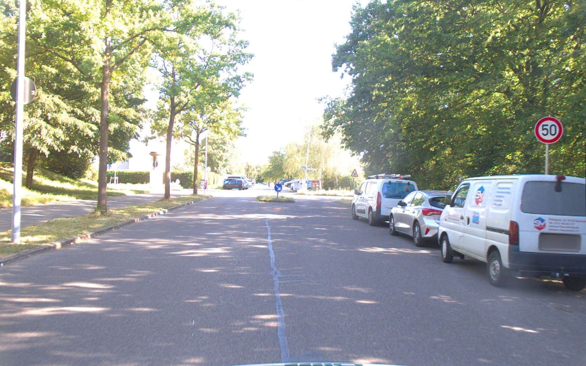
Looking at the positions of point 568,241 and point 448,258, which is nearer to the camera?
point 568,241

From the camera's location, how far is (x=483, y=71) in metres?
15.2

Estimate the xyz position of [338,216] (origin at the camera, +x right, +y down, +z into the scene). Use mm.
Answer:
(1897, 1637, 23032)

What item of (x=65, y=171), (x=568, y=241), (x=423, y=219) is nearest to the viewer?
(x=568, y=241)

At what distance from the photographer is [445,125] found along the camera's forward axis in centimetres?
1933

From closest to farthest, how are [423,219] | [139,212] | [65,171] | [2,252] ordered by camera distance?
[2,252], [423,219], [139,212], [65,171]

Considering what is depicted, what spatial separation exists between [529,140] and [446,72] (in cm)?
375

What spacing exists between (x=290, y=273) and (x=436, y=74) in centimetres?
1037

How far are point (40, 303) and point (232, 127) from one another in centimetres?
3448

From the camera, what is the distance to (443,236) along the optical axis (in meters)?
10.8

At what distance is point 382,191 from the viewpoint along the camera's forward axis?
60.4ft

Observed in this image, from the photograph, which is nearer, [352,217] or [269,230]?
[269,230]

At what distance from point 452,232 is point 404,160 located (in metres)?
16.3

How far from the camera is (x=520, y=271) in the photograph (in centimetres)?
747

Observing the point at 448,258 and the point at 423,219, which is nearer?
the point at 448,258

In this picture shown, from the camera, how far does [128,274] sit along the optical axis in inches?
322

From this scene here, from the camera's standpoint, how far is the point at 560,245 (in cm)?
751

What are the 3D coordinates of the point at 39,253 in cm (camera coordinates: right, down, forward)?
(-531, 144, 1011)

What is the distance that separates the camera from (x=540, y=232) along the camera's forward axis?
751 centimetres

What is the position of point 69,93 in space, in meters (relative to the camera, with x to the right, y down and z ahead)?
(-13.44, -4.87, 28.96)

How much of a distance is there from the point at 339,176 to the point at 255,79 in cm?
4000

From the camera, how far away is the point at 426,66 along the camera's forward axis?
18.1 meters

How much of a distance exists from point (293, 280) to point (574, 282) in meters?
4.67
